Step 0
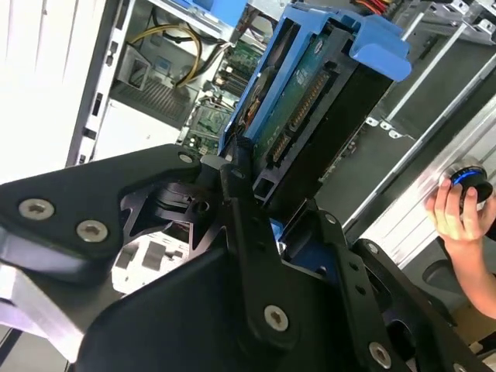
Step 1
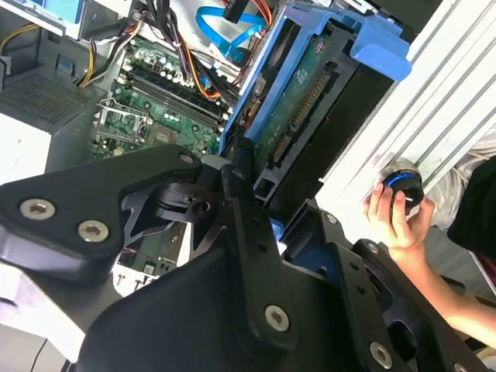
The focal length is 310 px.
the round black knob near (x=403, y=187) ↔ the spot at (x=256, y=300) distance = 47 centimetres
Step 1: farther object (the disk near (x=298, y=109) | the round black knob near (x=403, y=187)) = The round black knob
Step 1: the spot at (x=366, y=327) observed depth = 7 centimetres
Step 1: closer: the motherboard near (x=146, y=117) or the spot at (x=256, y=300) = The spot at (x=256, y=300)
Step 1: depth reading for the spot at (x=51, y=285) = 6 centimetres
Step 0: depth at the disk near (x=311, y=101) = 11 centimetres
